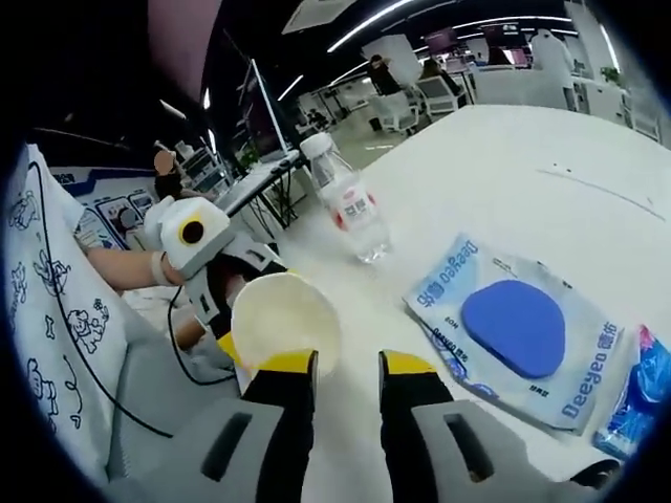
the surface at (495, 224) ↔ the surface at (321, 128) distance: 547.1 centimeters
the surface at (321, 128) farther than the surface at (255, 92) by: 436.5 centimeters
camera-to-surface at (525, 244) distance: 19.1 centimeters
